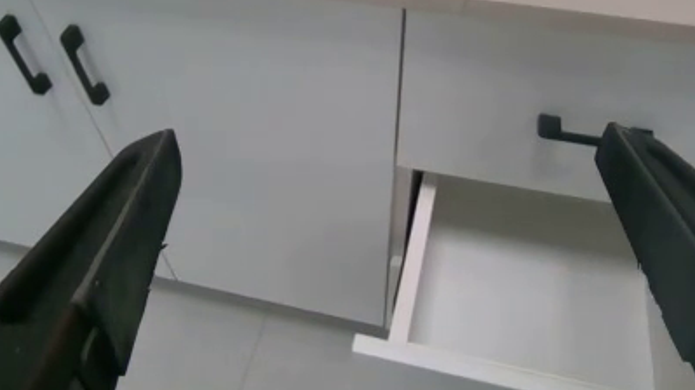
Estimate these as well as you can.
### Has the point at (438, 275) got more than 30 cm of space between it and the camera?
Yes.

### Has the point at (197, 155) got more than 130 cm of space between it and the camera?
No.

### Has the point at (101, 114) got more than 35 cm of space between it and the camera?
Yes.

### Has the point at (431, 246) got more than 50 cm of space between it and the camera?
Yes.

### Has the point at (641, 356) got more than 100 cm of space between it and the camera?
No.

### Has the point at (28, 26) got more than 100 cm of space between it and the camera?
No.

